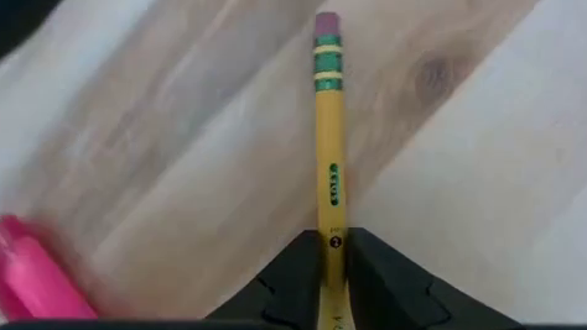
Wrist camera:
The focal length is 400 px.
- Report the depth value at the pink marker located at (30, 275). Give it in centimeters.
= 10.4
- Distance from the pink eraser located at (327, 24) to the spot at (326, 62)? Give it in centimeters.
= 1.2
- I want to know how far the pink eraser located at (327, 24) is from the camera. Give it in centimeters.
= 10.8
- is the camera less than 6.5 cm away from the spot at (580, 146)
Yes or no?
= No
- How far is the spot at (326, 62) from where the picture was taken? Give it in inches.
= 4.1
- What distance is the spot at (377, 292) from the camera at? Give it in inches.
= 2.9
